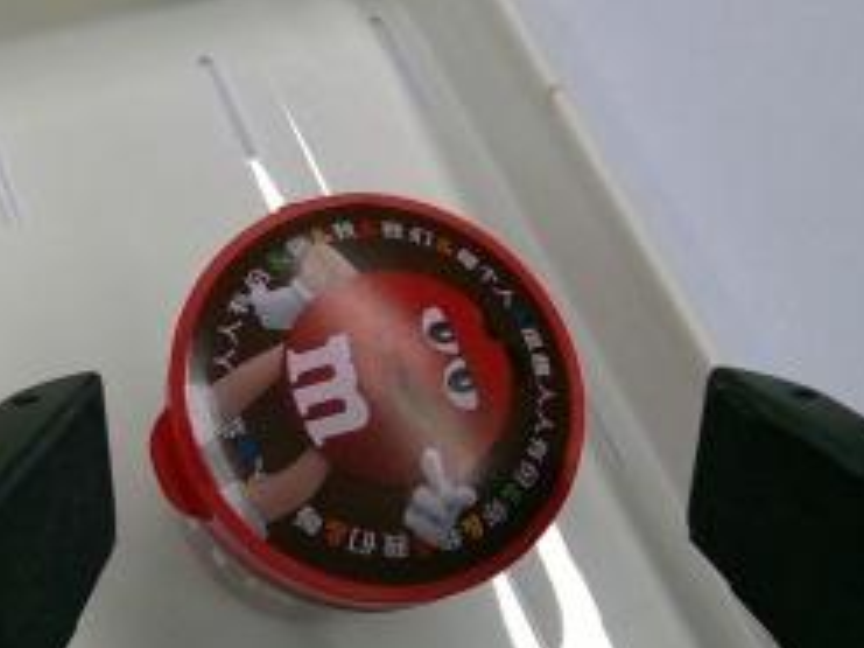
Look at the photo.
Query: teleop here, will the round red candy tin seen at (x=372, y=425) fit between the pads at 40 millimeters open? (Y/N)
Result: N
